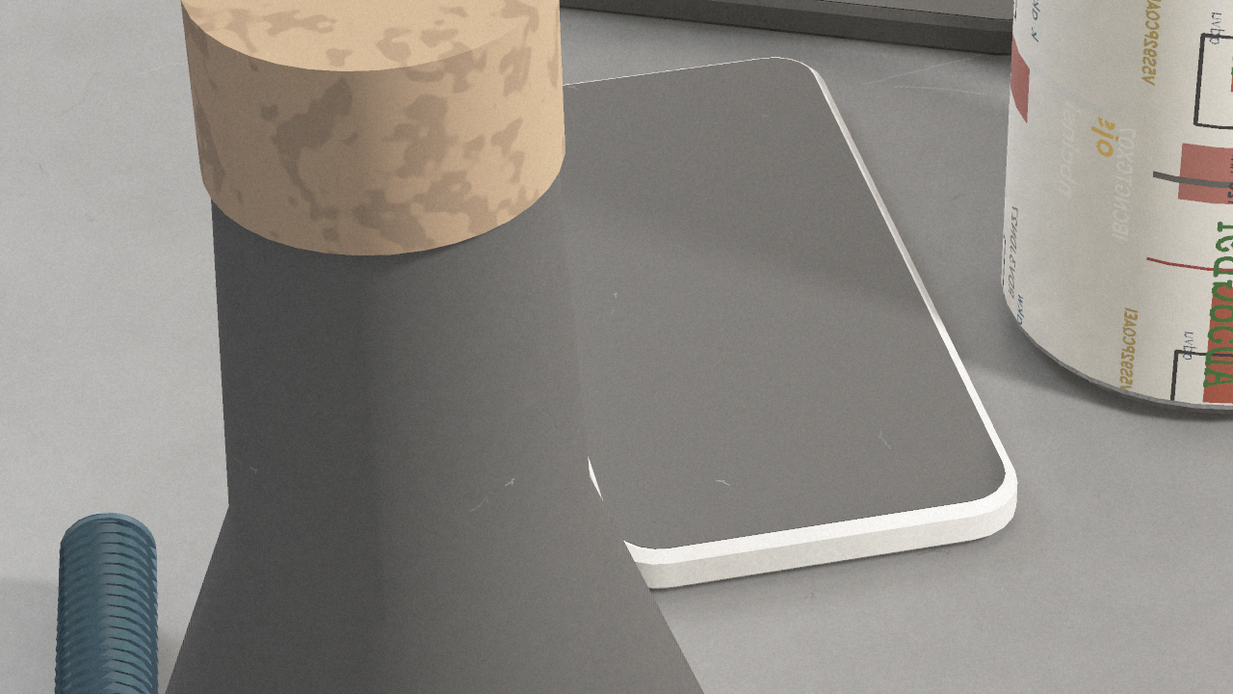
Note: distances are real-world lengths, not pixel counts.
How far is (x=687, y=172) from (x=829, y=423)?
81 millimetres

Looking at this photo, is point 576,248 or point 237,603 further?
point 576,248

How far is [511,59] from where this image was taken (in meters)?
0.271

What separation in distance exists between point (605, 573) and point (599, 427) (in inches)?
11.26

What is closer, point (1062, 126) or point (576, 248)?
point (1062, 126)

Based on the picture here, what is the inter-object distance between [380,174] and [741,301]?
13.93 inches

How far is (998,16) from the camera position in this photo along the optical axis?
2.292 ft

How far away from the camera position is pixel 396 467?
0.288 meters

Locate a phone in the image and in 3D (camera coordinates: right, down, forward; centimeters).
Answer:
[758, 334], at (2.5, -0.2, 61.4)

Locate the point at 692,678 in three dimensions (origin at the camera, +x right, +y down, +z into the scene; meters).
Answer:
(0.007, 0.031, 0.327)

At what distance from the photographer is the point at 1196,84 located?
0.564 m

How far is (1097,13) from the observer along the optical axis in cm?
56.7

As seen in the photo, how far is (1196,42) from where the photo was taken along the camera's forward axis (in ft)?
1.834

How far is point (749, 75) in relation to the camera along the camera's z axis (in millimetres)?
683

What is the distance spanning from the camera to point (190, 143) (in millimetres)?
685

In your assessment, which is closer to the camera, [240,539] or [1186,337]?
[240,539]

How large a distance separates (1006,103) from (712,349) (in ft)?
0.356

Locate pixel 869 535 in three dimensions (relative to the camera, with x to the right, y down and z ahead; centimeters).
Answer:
(4.1, 3.1, 57.3)
